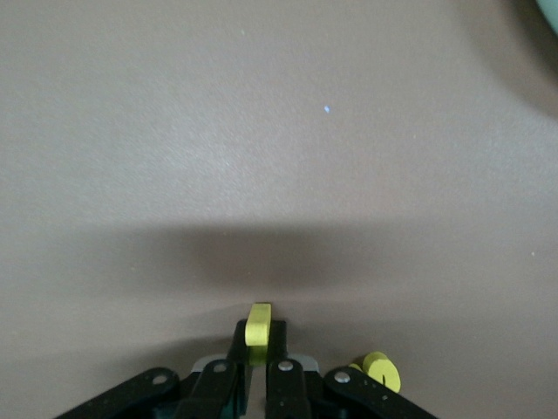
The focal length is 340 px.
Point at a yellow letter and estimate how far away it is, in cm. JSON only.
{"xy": [258, 324], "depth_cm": 13.9}
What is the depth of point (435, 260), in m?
0.172
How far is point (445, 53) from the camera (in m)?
0.170
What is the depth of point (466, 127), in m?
0.173
